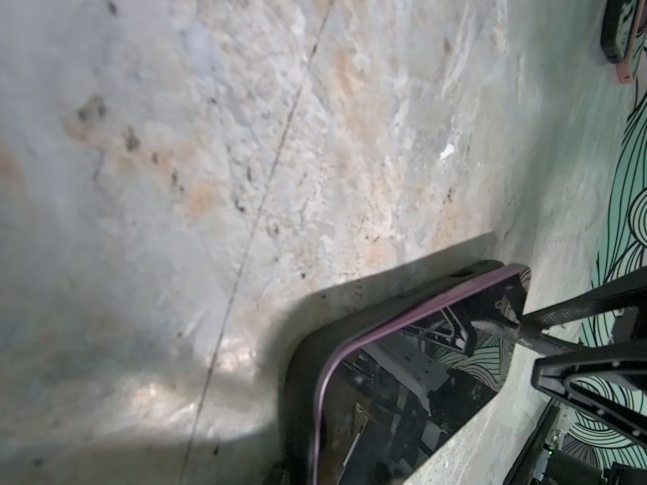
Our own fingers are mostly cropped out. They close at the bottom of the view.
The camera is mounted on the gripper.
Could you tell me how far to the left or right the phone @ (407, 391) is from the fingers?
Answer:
The arm's lateral step to align the jaws with the phone @ (407, 391) is 0.027 m right.
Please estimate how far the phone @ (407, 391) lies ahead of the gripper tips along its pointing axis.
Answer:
Counting only the direction the gripper points, the phone @ (407, 391) is ahead of the jaw tips by 0.025 m.
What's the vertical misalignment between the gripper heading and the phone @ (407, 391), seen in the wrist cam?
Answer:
Measured in the wrist cam image, the phone @ (407, 391)'s vertical distance from the end effector's aim line is 0.006 m up.
